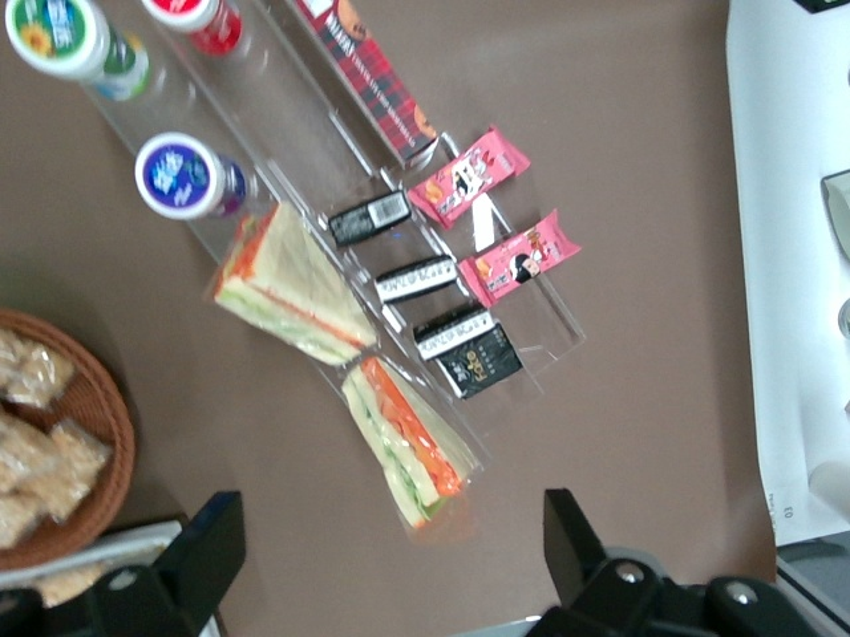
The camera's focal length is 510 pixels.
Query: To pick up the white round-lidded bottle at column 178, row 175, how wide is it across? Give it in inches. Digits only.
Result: 2.2
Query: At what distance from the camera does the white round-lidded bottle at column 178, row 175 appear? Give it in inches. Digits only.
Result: 13.5
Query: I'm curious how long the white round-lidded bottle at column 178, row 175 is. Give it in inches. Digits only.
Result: 3.4
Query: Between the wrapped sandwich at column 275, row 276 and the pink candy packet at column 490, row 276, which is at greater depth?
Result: pink candy packet
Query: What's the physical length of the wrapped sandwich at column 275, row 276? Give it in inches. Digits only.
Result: 5.2
